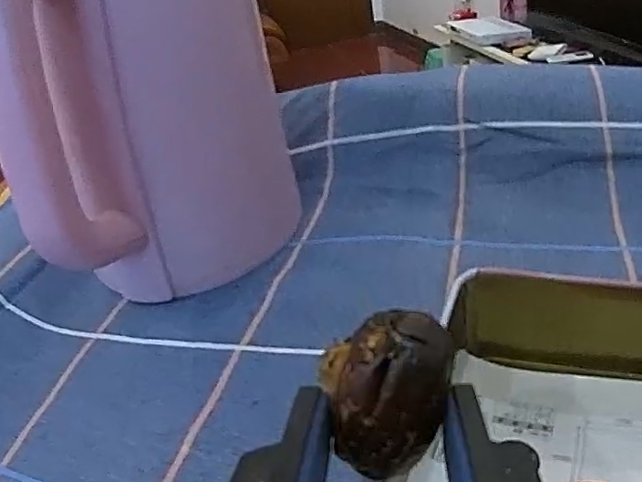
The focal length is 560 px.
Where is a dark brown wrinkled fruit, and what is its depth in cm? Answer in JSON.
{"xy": [388, 403], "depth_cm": 10.7}
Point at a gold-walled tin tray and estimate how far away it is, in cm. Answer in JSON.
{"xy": [637, 319], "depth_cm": 18.7}
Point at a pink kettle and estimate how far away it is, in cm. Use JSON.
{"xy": [147, 86], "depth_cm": 22.8}
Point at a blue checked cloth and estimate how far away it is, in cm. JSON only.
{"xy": [584, 184], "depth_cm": 31.1}
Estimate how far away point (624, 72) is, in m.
0.331
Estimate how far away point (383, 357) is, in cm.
10.9
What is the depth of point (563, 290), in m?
0.191
